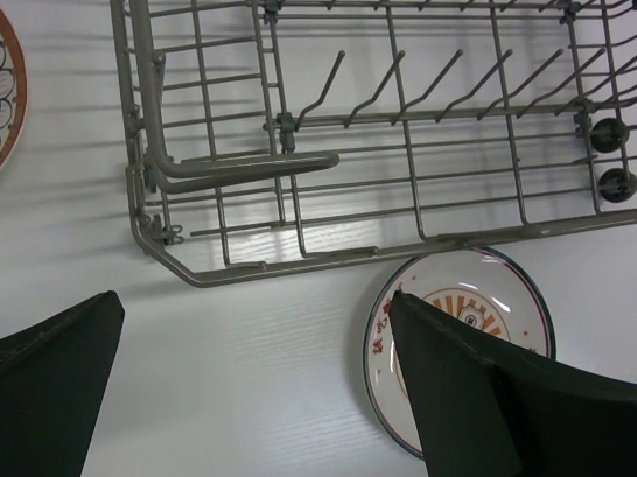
**Question:** Lateral avoidance of the plate at 477,285: which direction should the gripper move?
**Answer:** left

**Question:** As pictured, are the gripper fingers to the left or the right of the rack at 454,98?
**Answer:** left

**Question:** After a forward step of 20 cm, would the gripper's fingertips sit short of the plate at 477,285? (yes/no)
**Answer:** no

